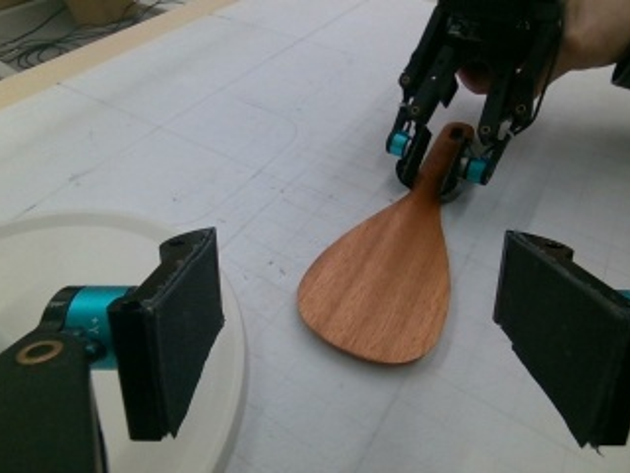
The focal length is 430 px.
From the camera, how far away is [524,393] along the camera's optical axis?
19.7cm

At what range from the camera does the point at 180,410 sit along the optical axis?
7.7cm

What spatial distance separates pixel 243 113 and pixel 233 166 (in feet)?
0.232

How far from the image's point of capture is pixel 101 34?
6.361ft

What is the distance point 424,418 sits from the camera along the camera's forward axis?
188mm

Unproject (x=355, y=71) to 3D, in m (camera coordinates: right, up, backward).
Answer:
(0.039, 0.158, -0.408)

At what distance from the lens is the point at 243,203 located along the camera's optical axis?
281 mm

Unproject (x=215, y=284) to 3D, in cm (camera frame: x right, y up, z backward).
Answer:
(-2.3, -1.1, -10.1)

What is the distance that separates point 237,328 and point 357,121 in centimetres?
21.2

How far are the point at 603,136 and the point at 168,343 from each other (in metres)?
0.386

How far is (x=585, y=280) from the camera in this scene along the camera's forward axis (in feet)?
0.252

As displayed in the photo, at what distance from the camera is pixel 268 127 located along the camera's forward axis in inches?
13.46

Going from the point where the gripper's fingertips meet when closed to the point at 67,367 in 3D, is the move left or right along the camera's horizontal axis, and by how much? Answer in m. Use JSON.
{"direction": "left", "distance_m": 0.045}

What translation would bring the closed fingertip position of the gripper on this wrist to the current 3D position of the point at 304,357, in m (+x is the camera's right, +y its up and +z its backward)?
(-0.015, -0.051, -0.094)

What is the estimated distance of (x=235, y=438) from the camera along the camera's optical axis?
0.180m

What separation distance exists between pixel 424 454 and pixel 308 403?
53mm

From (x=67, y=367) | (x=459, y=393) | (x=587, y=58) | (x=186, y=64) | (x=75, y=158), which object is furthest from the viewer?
(x=186, y=64)

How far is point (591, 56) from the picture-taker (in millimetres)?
275

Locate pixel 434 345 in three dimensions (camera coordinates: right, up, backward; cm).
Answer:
(5.8, -5.3, -20.6)

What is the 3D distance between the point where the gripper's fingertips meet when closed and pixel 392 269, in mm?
126

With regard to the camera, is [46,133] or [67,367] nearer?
[67,367]

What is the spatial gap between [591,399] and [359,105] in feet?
1.074

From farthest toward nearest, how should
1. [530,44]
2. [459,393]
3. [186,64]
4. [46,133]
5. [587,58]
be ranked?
1. [186,64]
2. [46,133]
3. [587,58]
4. [530,44]
5. [459,393]

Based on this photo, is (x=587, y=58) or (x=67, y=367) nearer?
(x=67, y=367)

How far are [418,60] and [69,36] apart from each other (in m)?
2.178

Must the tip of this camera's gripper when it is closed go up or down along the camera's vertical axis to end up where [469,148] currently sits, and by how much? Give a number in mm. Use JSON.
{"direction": "up", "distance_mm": 63}
